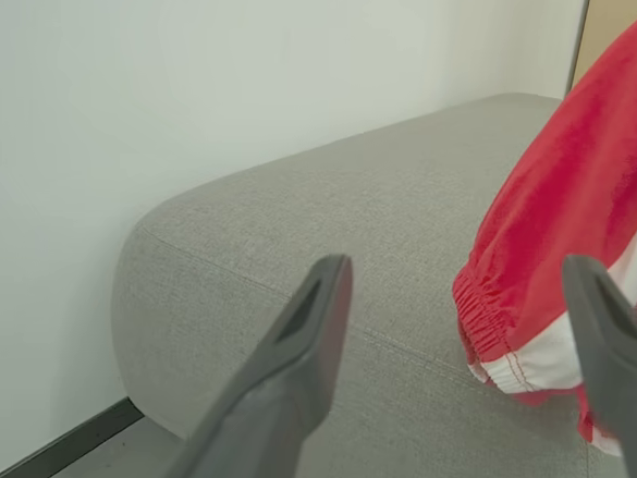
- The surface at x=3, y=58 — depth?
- The camera is separated from the surface at x=3, y=58 by 0.518 m.
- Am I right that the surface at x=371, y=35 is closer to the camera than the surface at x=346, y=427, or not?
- No
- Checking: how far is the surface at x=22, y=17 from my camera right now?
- From the viewpoint of this photo, the surface at x=22, y=17 is 0.515 m away.
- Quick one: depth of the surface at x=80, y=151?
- Measured from the camera, the surface at x=80, y=151 is 0.592 m away.
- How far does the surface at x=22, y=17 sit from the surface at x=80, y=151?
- The distance separating the surface at x=80, y=151 and the surface at x=22, y=17 is roughly 0.128 m.
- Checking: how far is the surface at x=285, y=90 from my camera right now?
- The depth of the surface at x=285, y=90 is 0.746 m.
